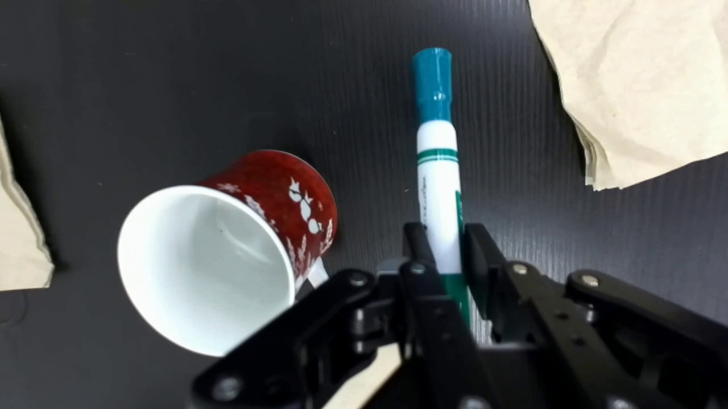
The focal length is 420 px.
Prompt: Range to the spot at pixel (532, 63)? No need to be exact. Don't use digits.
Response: Twenty-four centimetres

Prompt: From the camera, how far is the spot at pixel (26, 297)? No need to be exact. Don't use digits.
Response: Thirty-seven centimetres

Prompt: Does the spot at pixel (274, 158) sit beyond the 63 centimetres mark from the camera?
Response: No

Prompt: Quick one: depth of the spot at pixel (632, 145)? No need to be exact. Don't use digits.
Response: Twenty-four centimetres

